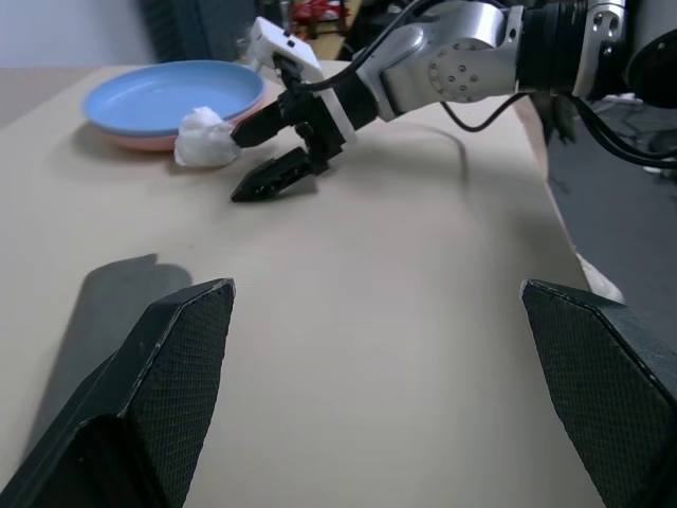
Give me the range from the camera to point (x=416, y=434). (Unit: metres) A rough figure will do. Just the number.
0.20
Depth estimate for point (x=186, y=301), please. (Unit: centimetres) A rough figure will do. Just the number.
8
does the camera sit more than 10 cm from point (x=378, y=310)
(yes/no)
yes
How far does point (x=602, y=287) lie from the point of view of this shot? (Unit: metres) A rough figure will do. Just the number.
0.82
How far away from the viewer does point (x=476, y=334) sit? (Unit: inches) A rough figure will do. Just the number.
10
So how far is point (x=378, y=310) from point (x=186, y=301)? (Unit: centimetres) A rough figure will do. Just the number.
19
